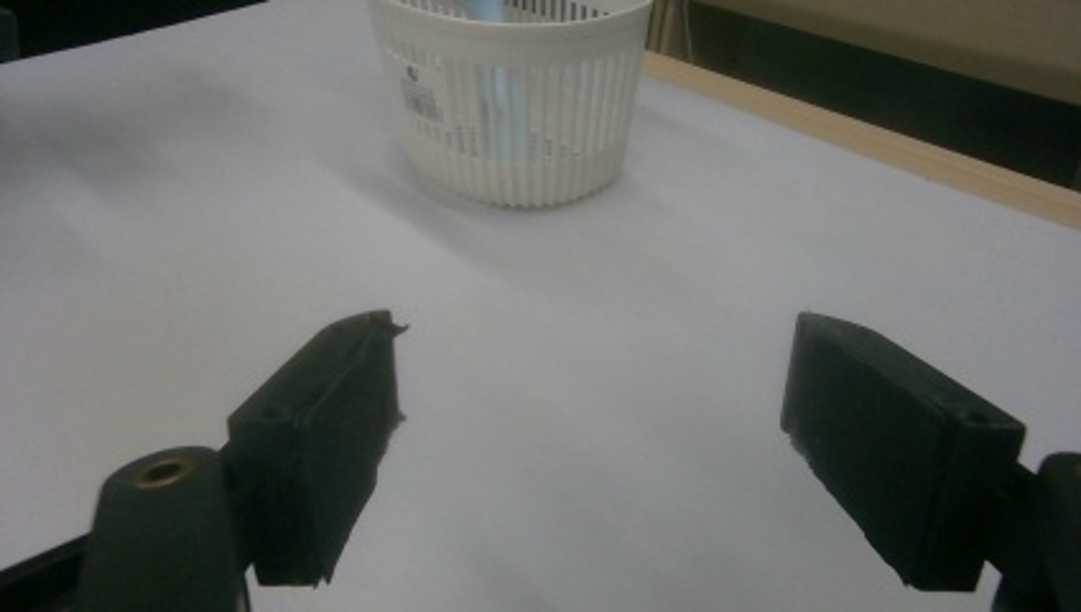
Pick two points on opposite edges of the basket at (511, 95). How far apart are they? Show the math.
True size ≈ 13.0 cm
Edge pixels: (393, 104), (633, 104)
Size in pixels = 633 − 393 = 240 px
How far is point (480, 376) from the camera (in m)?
0.23
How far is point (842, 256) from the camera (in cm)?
29.5
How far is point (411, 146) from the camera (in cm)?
32.2
